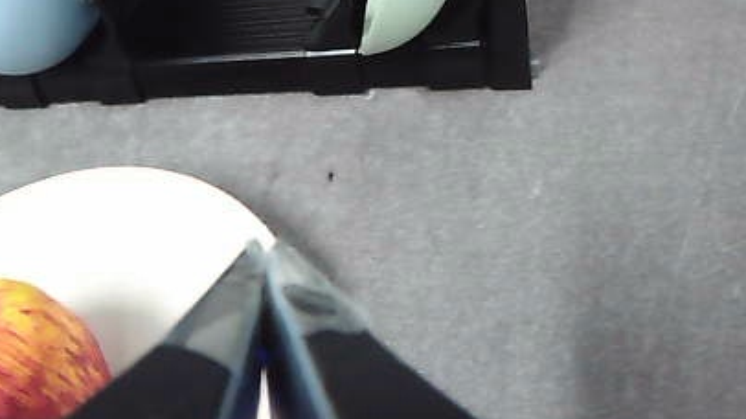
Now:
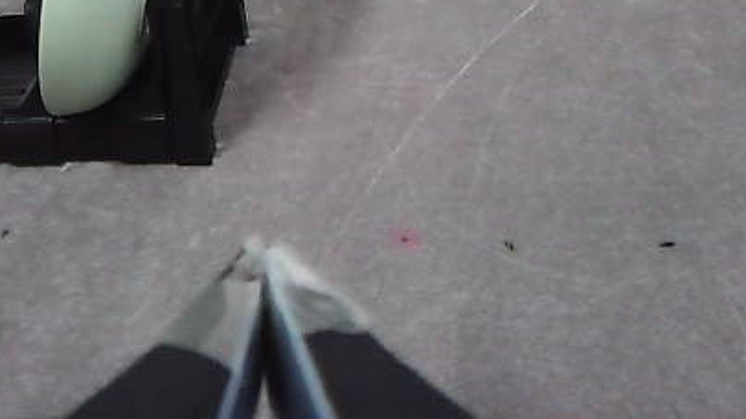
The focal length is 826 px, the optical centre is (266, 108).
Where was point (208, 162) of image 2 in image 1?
[527, 86]
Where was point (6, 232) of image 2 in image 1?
[331, 175]
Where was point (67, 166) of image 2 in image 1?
[371, 94]
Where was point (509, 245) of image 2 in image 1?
out of view
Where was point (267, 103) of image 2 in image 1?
[581, 4]
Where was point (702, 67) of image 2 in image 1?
out of view
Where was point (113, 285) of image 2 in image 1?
[460, 240]
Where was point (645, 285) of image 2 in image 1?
out of view
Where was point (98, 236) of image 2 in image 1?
[428, 179]
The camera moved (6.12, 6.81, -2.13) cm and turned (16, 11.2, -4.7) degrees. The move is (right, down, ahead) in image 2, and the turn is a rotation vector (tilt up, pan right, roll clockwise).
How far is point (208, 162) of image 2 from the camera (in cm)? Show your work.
In image 1: (527, 86)
Lens distortion: small
Corrected for the turn = (527, 86) rotated by (-16, -11.2, 4.7) degrees = (354, 333)
Disparity in y = 333 - 162 = 171 px
Pixels from centre = 333 - 108 = 225 px
Depth = (focal length × move down - pixels from centre × move ahead) / disparity = (826 × 6.81 - 225 × (-2.13)) / 171 = (5625.06 - (-479.25)) / 171 = 6104.31 / 171 = 35.7 cm
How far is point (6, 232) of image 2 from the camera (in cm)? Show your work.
In image 1: (331, 175)
Lens distortion: small
Corrected for the turn = (331, 175) rotated by (-16, -11.2, 4.7) degrees = (151, 419)
Disparity in y = 419 - 232 = 187 px
Pixels from centre = 419 - 108 = 311 px
Depth = (focal length × move down - pixels from centre × move ahead) / disparity = (826 × 6.81 - 311 × (-2.13)) / 187 = (5625.06 - (-662.43)) / 187 = 6287.49 / 187 = 33.6 cm
